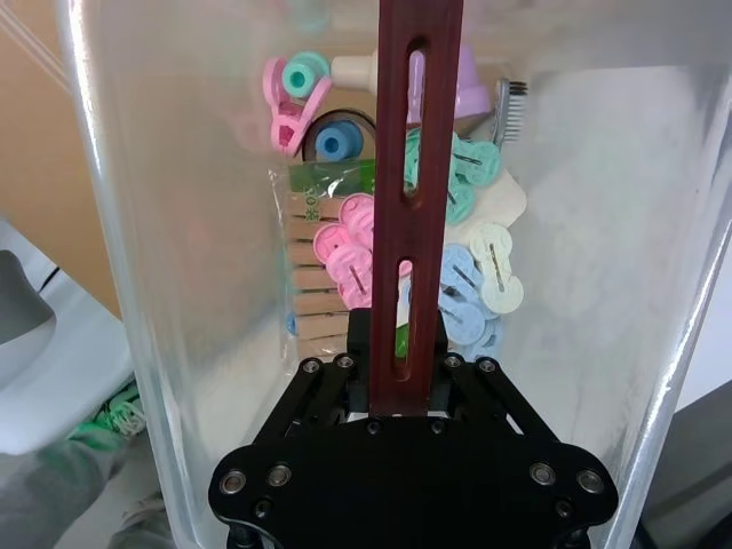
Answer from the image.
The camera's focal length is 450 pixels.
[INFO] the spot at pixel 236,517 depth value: 0.099 m
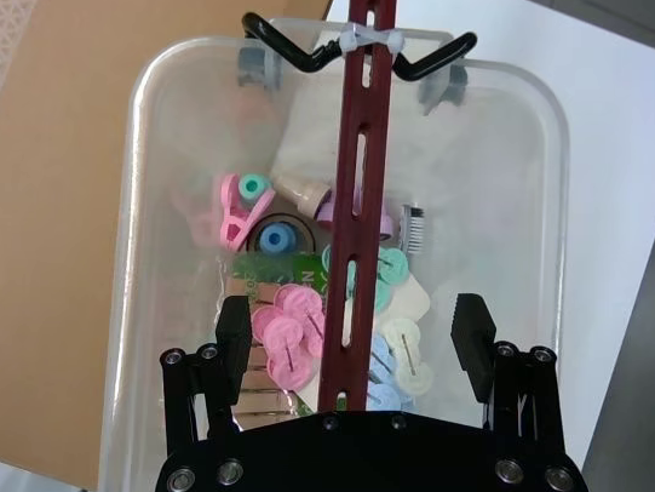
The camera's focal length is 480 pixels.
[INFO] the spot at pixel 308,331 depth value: 0.297 m
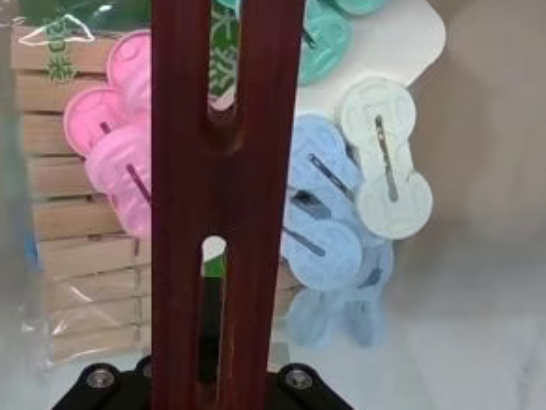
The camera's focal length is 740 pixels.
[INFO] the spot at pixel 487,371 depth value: 0.428 m
